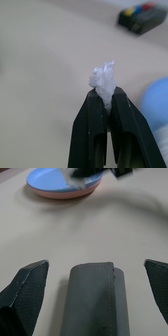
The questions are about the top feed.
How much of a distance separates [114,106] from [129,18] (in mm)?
372

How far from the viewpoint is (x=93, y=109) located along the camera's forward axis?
6.7cm

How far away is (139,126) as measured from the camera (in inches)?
2.40

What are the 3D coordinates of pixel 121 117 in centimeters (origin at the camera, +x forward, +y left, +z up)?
(6.2, -1.7, -1.5)

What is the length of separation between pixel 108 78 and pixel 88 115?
0.081 ft

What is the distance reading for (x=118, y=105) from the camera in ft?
0.222

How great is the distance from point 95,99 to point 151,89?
0.509 ft

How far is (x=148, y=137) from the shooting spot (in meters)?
0.058

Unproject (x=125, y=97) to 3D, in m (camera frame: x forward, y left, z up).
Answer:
(0.072, -0.022, -0.007)

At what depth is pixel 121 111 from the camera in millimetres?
65

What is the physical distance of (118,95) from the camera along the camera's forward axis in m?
0.073

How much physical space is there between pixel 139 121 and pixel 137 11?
1.450 ft

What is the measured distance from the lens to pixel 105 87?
2.95 inches

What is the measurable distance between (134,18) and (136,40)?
0.060 meters

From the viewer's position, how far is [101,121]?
61mm

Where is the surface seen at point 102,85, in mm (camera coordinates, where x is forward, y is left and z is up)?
(75, -10, -1)

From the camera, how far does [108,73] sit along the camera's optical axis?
7.8 cm
